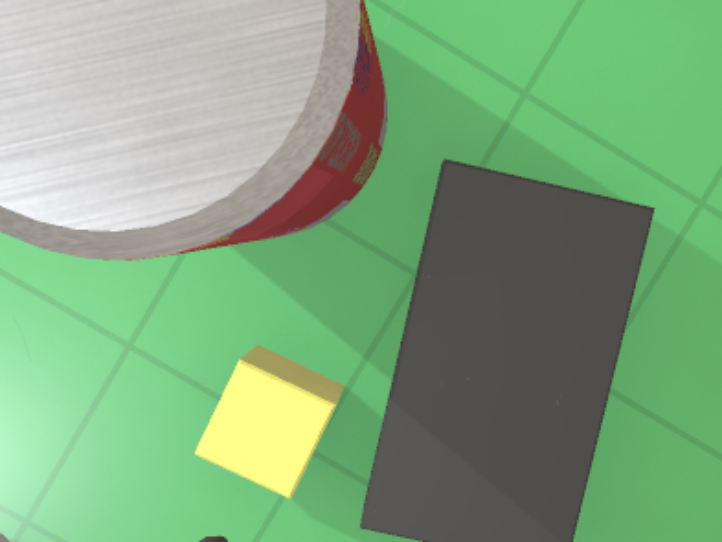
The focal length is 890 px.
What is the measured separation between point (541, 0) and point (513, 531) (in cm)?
13.8

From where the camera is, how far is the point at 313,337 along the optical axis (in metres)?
0.24

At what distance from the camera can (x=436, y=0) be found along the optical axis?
23.5 cm

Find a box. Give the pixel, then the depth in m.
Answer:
(506, 364), 0.217 m

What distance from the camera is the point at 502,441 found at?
21.9cm

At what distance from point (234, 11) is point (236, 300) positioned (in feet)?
0.44

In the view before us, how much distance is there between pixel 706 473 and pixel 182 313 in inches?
5.91

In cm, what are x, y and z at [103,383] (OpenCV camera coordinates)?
(-6.9, 3.0, 24.7)

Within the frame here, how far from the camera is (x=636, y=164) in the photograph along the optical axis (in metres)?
0.23

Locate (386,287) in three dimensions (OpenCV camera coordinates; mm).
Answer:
(7, 4, 241)

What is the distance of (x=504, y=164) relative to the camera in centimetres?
23.7

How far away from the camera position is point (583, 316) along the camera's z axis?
21.5 centimetres

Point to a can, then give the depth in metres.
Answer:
[129,90], 0.119 metres

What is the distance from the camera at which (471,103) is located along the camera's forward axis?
0.775 feet

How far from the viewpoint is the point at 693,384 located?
0.24 meters

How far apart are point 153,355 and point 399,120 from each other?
92mm

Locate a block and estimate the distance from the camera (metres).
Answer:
(269, 419), 0.219 metres
